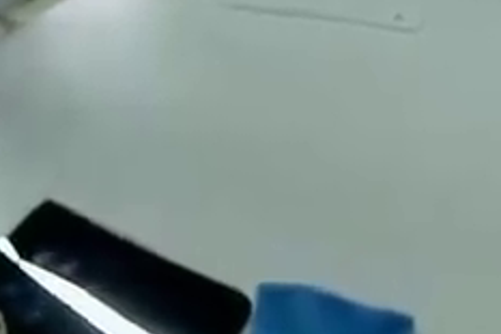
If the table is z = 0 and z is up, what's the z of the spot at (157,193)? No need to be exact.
around 0 inches
